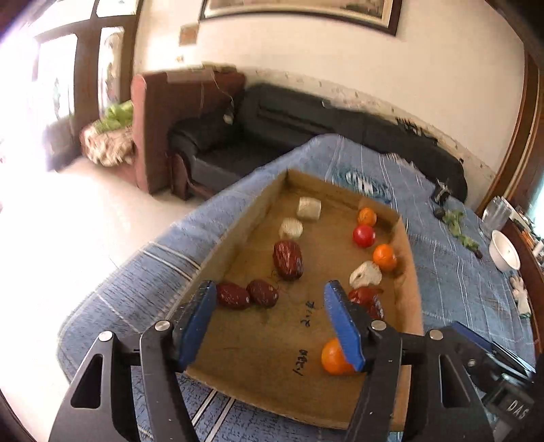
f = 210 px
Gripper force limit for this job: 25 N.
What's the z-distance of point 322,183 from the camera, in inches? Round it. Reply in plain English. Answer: Approximately 12 in.
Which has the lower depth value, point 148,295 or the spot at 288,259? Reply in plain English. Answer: Point 148,295 is closest.
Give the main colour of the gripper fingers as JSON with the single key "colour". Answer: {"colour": "black"}
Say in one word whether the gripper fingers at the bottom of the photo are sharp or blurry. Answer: Blurry
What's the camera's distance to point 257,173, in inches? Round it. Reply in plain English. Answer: 14 in or so.
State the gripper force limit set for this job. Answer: 25 N
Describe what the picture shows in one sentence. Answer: A black two-fingered gripper reaches over a shallow brown tray holding small red, orange, dark red and pale items, on a table with a blue-grey patterned cloth.
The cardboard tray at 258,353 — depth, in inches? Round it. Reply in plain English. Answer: Approximately 6 in.
